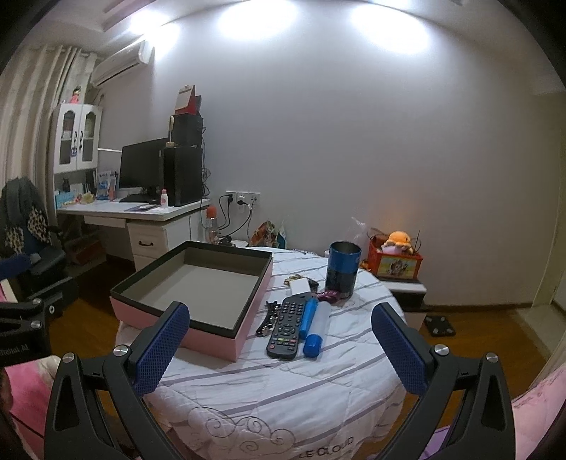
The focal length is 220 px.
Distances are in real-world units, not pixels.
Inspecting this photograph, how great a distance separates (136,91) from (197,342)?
2224mm

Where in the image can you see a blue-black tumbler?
(343, 271)

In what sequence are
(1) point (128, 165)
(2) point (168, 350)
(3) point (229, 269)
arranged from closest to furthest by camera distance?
(2) point (168, 350) < (3) point (229, 269) < (1) point (128, 165)

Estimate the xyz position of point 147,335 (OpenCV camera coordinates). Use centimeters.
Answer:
(-5.5, 3.9, 7.4)

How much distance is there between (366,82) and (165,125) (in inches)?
59.81

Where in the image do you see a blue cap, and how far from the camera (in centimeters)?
(312, 346), 27.9 centimeters

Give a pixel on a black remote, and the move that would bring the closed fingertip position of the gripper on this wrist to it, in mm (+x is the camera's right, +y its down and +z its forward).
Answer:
(287, 326), offset (13, 97, 204)

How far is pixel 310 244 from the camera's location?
1451 millimetres

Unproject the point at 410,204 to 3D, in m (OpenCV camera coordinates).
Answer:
(0.878, -0.254, 1.249)

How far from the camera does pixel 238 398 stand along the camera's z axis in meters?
0.203

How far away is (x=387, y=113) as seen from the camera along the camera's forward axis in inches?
43.59

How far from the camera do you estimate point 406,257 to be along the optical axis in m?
1.145

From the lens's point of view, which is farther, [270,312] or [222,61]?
[222,61]

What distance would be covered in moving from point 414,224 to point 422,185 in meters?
0.278

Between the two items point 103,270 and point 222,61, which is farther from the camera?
point 103,270

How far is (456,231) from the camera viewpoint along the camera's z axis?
4.006 feet

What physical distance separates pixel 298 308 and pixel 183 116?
1.284m

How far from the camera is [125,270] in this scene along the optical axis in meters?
1.761

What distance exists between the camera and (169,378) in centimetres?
21.3

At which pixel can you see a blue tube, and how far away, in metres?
(307,316), 0.349 metres

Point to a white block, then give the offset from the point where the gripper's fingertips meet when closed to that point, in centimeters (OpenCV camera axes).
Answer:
[300,287], offset (4.2, 5.4, 30.8)

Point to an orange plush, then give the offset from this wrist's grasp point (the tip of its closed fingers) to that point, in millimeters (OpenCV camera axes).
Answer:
(399,238), offset (731, -60, 1055)

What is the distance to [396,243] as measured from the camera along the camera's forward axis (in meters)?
1.174
